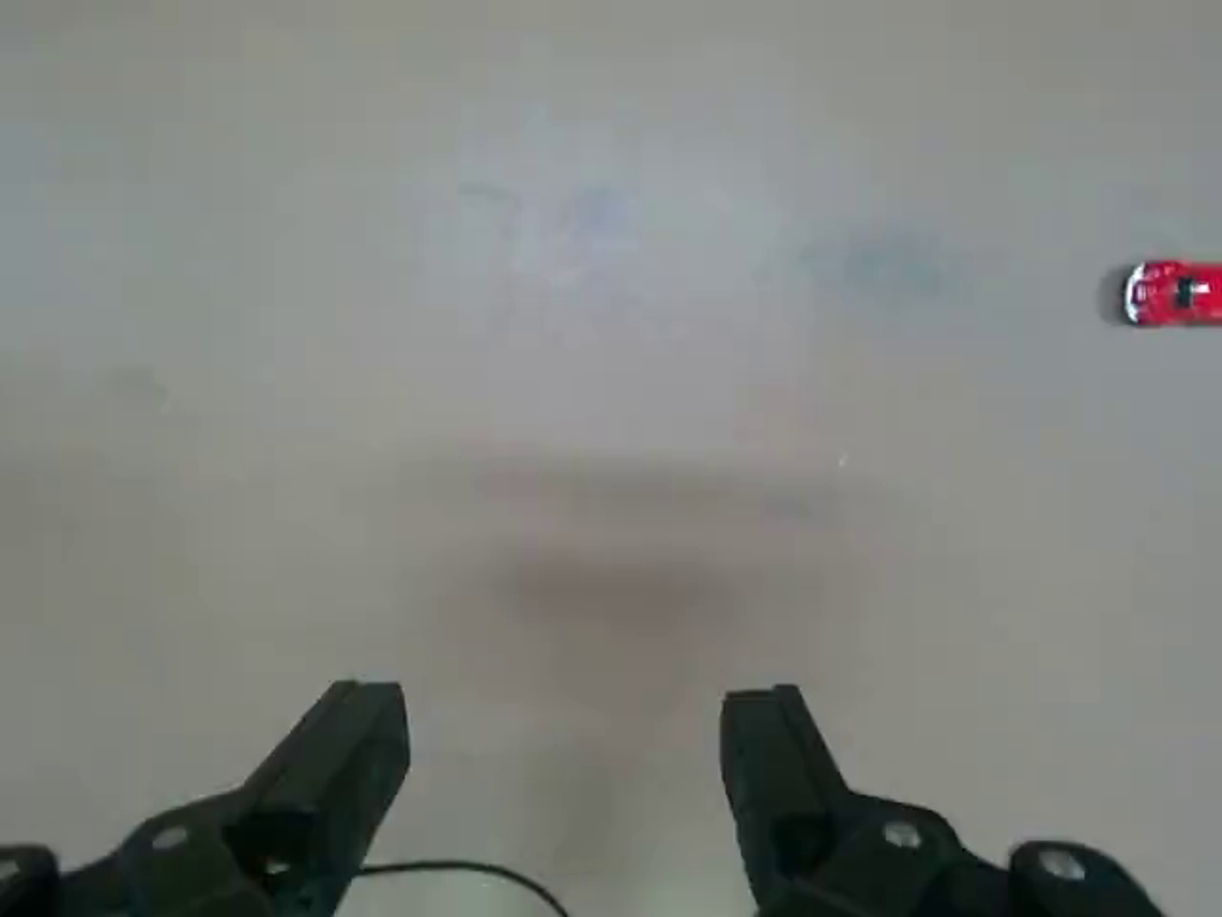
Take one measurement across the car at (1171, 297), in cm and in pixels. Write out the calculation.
Actual span ≈ 4.6 cm
Opposite edges: (1171, 260), (1171, 325)
Apparent span = 325 - 260 = 65 px
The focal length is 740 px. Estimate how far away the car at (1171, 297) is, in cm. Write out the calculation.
Depth = focal length * actual span / apparent span = 740 * 4.6 / 65 = 52.4 cm
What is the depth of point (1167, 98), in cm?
51.8
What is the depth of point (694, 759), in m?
0.593
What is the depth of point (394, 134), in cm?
51.3
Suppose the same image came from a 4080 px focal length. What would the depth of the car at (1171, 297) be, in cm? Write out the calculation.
Depth = focal length * actual span / apparent span = 4080 * 4.6 / 65 = 288.7 cm
